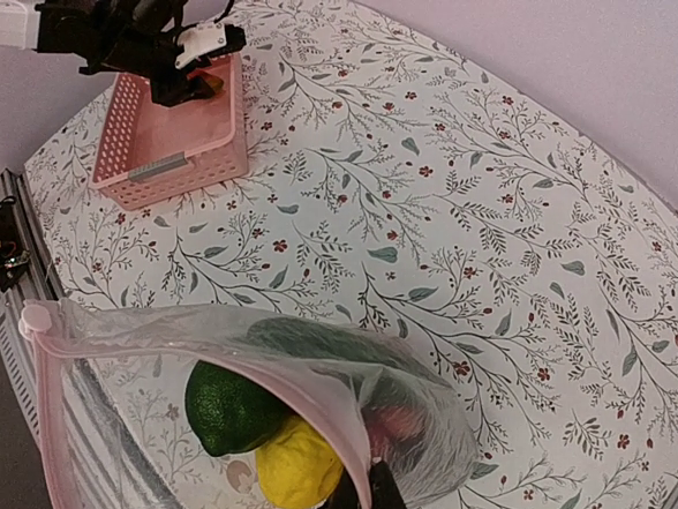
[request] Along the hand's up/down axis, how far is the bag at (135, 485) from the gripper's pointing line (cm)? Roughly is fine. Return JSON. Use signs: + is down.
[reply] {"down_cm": 28}
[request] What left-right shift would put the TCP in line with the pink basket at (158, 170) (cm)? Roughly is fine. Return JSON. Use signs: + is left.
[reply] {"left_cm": 24}
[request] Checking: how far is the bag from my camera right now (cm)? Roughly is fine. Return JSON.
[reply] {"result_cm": 35}
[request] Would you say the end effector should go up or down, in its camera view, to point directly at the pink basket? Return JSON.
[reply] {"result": "up"}
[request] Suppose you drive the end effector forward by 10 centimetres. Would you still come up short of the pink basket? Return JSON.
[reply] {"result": true}
